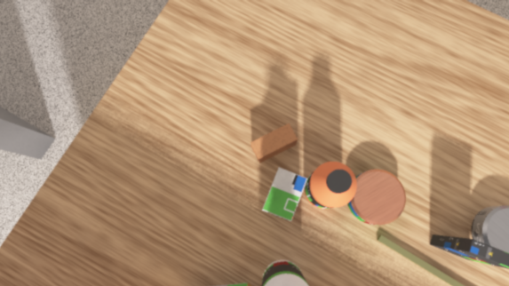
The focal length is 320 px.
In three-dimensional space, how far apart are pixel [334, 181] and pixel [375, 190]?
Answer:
About 12.2 centimeters.
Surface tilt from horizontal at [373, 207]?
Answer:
About 0°.
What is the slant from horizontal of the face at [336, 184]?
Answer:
About 1°.
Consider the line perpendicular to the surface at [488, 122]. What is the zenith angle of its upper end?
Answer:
About 0°.
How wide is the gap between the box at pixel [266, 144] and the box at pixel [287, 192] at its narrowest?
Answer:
About 3.3 centimeters.
